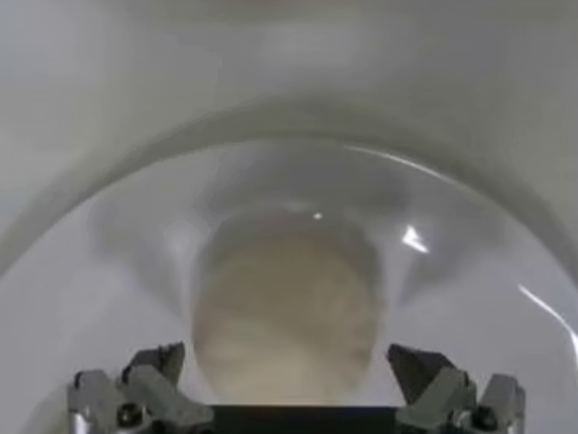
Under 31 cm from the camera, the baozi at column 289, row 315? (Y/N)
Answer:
Y.
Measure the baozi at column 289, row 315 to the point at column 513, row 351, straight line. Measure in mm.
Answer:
107 mm.
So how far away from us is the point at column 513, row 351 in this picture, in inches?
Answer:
10.0 in.
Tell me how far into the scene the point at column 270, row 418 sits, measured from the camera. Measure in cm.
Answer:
15.7 cm.
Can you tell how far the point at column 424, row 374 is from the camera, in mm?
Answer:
192 mm.
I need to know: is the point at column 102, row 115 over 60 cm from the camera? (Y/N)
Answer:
N.
